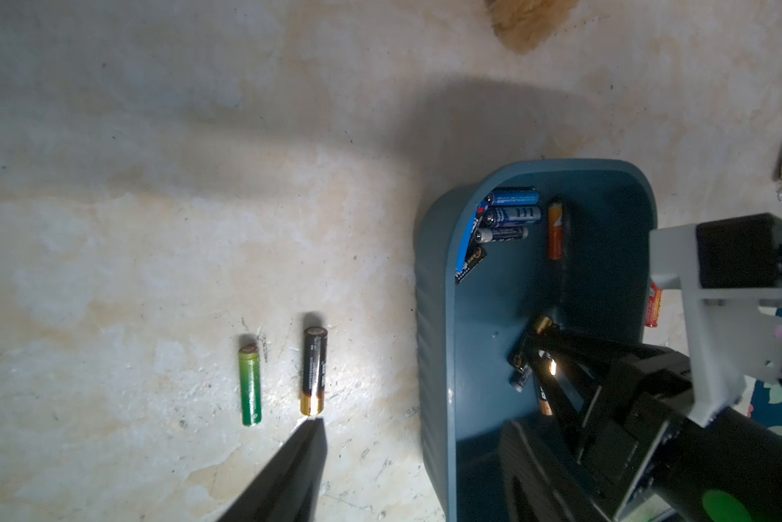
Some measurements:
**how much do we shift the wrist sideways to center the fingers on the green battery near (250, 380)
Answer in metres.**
0.095 metres to the left.

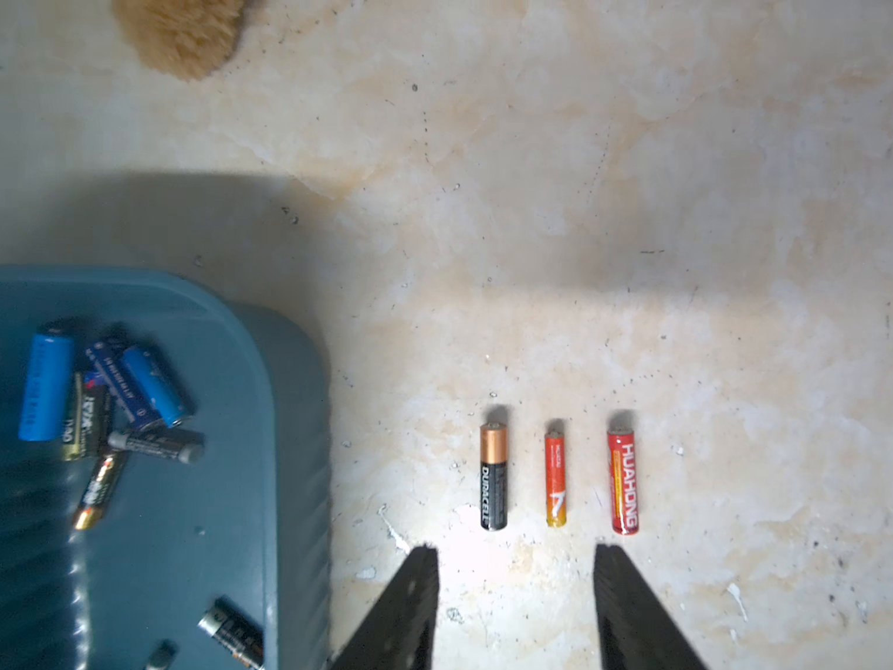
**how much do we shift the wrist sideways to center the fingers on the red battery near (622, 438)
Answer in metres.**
0.056 metres to the right.

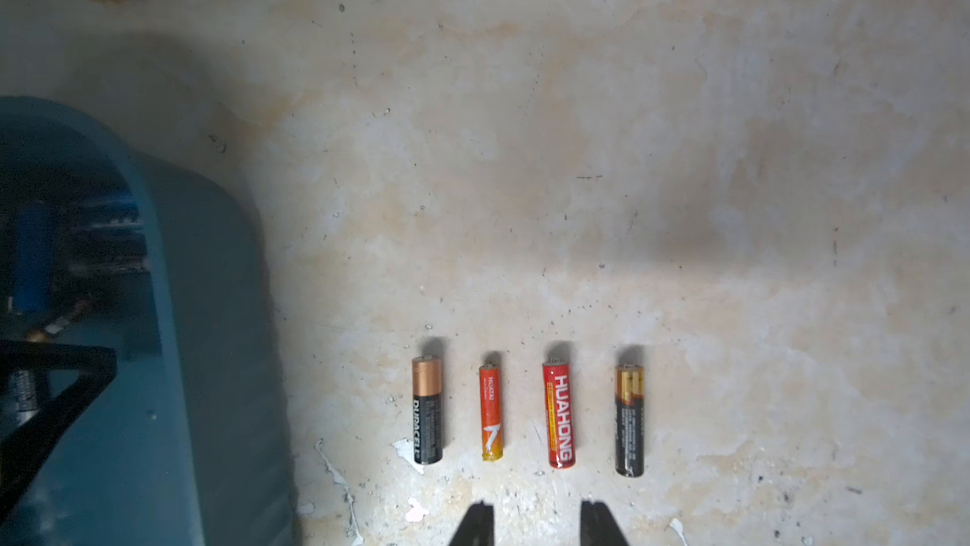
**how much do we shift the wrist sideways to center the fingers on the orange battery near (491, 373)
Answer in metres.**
0.018 metres to the left.

